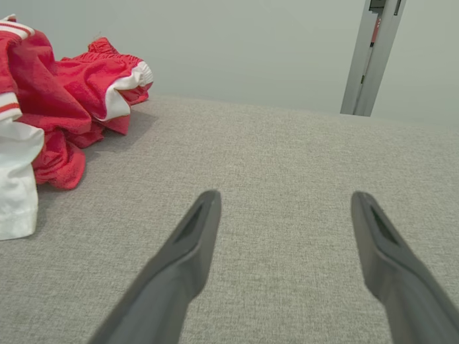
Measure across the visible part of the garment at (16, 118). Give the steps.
True size ~ 15.0 cm
Edges: (9, 238), (23, 25)
Size in the image = sqrt((23 - 9)**2 + (238 - 25)**2) = 213 px
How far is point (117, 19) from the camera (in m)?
0.62
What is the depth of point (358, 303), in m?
0.20
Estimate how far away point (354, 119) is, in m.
0.44
